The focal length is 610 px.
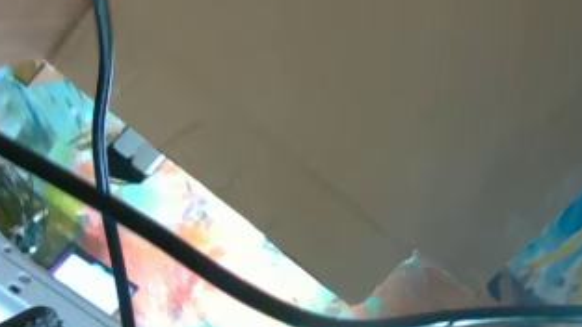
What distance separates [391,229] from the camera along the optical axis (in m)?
1.029

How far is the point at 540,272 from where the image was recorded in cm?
275.8

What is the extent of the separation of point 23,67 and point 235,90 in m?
0.304

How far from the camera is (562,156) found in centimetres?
97.2

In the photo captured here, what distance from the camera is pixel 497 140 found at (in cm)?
96.8

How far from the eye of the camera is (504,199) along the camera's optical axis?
1002 millimetres

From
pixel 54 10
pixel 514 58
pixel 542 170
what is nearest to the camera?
pixel 54 10

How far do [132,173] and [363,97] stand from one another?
0.847 m

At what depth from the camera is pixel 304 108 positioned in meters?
0.969

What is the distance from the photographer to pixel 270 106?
0.972 m

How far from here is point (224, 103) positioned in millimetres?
975

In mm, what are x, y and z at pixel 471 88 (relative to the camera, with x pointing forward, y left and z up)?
(941, -290, 121)

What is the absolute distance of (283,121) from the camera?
0.978 metres

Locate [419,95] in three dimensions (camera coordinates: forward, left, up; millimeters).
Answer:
(950, -206, 109)

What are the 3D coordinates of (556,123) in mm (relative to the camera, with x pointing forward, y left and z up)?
(953, -439, 66)

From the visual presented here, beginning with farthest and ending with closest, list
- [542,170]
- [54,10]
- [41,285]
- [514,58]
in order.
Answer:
[542,170] → [514,58] → [54,10] → [41,285]

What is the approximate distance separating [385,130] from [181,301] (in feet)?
6.814

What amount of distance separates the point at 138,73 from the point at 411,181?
471 mm

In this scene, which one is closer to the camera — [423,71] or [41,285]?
[41,285]

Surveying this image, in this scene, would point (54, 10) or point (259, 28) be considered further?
point (259, 28)

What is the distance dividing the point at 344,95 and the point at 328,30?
10.6 centimetres

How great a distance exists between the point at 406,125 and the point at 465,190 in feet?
0.510
